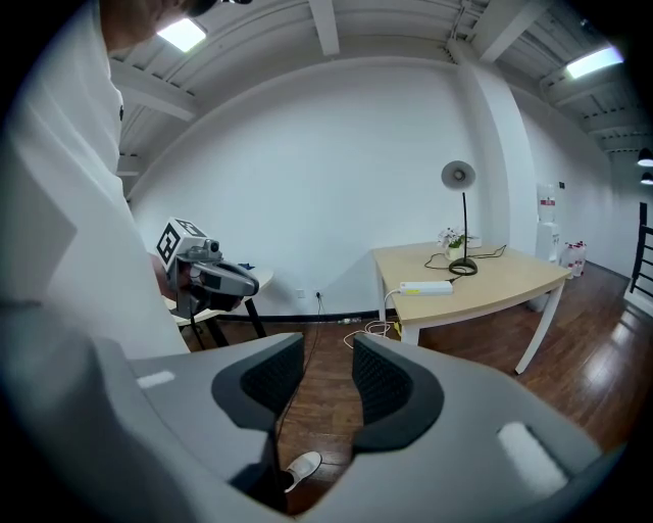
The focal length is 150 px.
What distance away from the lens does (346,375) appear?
0.976 m

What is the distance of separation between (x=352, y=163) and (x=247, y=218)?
113.8cm

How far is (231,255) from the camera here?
1.609 m

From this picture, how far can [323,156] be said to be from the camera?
119.6cm

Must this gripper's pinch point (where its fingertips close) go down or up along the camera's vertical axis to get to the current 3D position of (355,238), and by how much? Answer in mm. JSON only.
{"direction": "up", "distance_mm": 246}

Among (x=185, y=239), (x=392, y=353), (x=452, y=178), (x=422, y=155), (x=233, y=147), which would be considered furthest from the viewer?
(x=233, y=147)

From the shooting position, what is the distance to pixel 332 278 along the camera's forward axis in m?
1.484

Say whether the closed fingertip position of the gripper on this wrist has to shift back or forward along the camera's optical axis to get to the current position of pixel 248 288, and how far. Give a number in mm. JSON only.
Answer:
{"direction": "forward", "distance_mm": 101}

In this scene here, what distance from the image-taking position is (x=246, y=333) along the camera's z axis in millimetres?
1613

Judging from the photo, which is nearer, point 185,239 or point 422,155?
point 185,239

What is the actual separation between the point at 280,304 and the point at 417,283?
1504 millimetres

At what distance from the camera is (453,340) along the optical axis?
3.299 ft

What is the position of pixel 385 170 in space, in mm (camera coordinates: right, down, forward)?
(484, -759, 1146)

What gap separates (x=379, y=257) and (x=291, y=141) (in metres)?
1.286

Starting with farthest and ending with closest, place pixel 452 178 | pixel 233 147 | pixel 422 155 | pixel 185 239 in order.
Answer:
pixel 233 147
pixel 422 155
pixel 452 178
pixel 185 239

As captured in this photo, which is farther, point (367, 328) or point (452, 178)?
point (367, 328)

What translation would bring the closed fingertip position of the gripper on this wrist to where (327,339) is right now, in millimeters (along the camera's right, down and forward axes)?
(1, 704, 1268)

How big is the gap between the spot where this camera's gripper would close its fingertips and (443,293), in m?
0.569

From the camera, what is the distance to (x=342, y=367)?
1051 mm

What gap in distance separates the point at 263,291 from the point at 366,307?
3.758 feet

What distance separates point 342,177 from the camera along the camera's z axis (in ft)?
4.009

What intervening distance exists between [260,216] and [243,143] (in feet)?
2.652

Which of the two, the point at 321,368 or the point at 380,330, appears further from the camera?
the point at 380,330

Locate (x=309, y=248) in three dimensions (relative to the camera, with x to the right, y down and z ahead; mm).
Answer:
(-169, -108, 1440)

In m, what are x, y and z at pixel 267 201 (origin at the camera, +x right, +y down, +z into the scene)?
(-0.575, -0.563, 1.377)

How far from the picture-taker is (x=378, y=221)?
4.170 feet

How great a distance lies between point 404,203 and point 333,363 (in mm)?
1448
